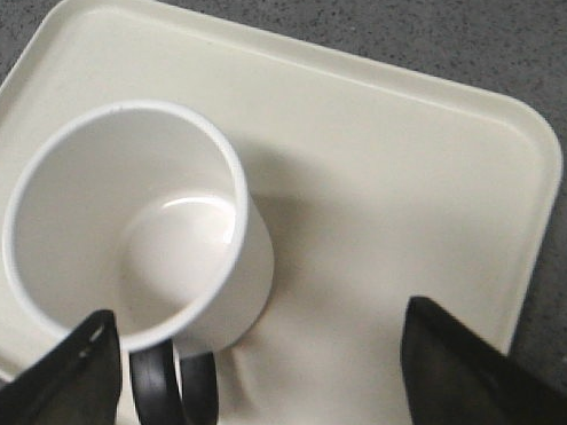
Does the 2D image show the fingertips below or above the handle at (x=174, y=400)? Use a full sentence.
In the 2D image, the fingertips are above the handle at (x=174, y=400).

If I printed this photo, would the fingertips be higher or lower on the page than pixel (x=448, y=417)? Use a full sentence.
In the photo, the fingertips appear higher than pixel (x=448, y=417).

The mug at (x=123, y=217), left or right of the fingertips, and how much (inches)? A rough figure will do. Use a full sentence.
The side offset from the fingertips to the mug at (x=123, y=217) works out to 3 inches left.

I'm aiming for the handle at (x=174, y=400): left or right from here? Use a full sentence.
The side of the gripper that the handle at (x=174, y=400) is on is the left.

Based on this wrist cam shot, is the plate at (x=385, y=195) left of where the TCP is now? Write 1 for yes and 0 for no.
0

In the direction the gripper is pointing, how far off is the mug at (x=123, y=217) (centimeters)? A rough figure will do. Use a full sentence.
The forward offset of the mug at (x=123, y=217) from the gripper's fingertips along the approach axis is 17 centimeters.

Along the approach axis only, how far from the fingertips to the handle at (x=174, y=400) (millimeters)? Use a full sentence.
The fingertips would draw level with the handle at (x=174, y=400) after a forward move of 56 millimeters.

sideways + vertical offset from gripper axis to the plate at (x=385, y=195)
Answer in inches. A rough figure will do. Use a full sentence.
The in-plane displacement from the gripper axis to the plate at (x=385, y=195) amounts to 2 inches right and 1 inch down.

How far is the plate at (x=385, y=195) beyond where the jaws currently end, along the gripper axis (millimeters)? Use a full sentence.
The gripper's remaining advance to be level with the plate at (x=385, y=195) is 163 millimeters.

